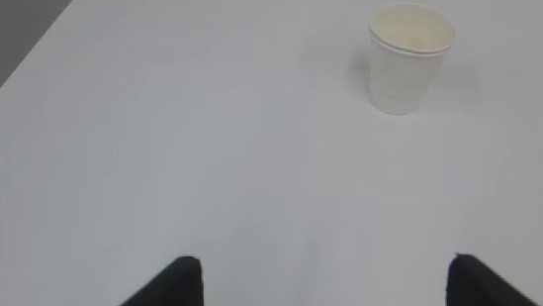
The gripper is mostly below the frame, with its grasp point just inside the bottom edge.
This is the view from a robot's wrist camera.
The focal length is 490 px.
From the hand's current position, the cup is to the right.
Aiming the end effector at the cup requires, in the camera image, a move up.
The remaining forward travel before the fingers are even with the cup is 38.4cm.
